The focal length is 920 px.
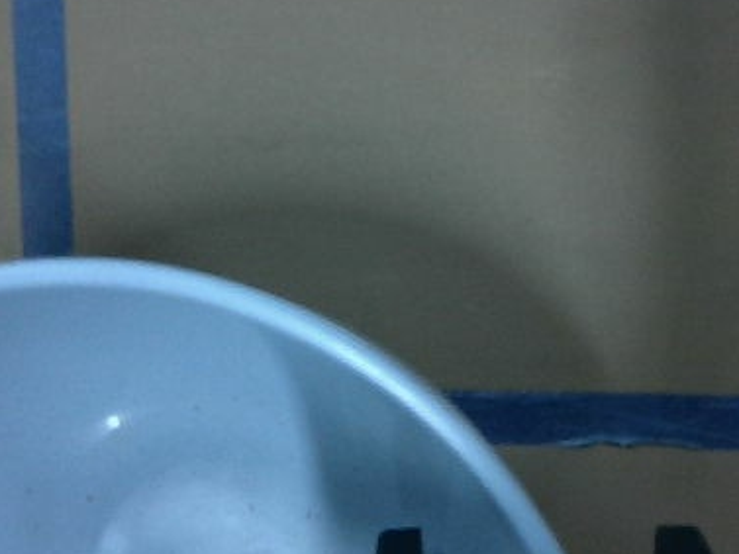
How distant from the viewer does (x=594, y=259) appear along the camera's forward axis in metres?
0.162

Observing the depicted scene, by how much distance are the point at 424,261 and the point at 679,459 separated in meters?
0.059

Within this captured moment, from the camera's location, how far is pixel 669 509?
0.539ft

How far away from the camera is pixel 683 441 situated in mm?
162

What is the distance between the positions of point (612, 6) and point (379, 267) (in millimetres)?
62

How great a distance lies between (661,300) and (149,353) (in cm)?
9.1

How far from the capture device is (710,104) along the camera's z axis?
15.4 cm

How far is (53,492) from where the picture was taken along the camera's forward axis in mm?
181

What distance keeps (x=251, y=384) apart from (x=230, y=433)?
1.3 centimetres

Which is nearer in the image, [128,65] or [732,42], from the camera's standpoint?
[732,42]

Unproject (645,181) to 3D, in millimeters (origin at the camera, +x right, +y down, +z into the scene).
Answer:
(49, -17, 158)

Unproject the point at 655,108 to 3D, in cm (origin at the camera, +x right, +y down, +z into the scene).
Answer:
(5.0, -3.0, 15.6)

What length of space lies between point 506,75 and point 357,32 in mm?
28

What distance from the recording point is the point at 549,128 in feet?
0.524

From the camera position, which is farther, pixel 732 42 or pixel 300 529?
pixel 300 529

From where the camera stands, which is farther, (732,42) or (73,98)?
(73,98)

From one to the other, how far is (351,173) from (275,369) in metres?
0.038

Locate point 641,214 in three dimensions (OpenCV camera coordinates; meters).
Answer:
(0.048, -0.011, 0.159)

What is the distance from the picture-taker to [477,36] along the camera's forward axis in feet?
0.522

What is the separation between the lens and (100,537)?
185mm

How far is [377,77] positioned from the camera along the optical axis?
16.4cm
